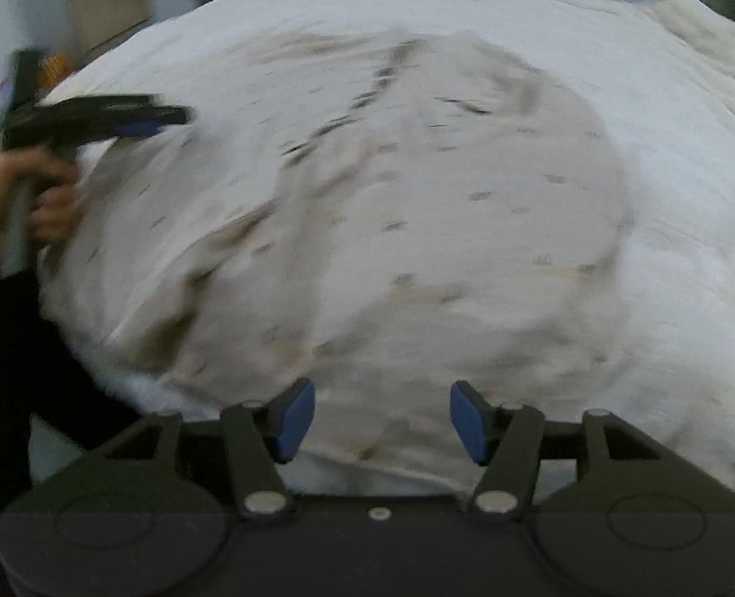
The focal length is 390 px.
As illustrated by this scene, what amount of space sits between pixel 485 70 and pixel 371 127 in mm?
207

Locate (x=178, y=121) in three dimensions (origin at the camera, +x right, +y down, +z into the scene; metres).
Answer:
(-0.183, -0.171, 0.321)

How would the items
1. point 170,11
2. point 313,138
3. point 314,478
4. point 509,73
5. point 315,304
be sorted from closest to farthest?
point 314,478 → point 315,304 → point 313,138 → point 509,73 → point 170,11

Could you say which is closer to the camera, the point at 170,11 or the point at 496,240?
the point at 496,240

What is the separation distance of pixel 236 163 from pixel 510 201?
241 mm

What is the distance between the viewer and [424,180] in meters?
0.290

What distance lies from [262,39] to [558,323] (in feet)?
2.360

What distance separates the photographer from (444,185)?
0.284 metres

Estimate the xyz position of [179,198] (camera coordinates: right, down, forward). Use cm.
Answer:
(-16.5, -8.8, 31.2)

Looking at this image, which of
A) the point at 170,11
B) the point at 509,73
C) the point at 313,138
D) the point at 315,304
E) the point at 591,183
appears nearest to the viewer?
the point at 315,304

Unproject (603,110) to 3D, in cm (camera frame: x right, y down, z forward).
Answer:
(29.4, -23.8, 38.9)

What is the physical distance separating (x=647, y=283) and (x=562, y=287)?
2.84 inches

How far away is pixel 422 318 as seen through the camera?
0.722 feet

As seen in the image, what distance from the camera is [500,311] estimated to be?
0.714 ft

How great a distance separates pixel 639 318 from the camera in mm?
208

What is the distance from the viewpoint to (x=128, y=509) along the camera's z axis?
0.048 m

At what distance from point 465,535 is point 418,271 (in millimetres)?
197

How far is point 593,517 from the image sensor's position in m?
0.047

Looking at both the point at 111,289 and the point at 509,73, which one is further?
the point at 509,73

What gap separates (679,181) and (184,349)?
46.3 cm

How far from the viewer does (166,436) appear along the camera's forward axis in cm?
7.6

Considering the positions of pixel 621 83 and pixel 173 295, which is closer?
pixel 173 295

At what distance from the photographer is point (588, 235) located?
24.7 cm
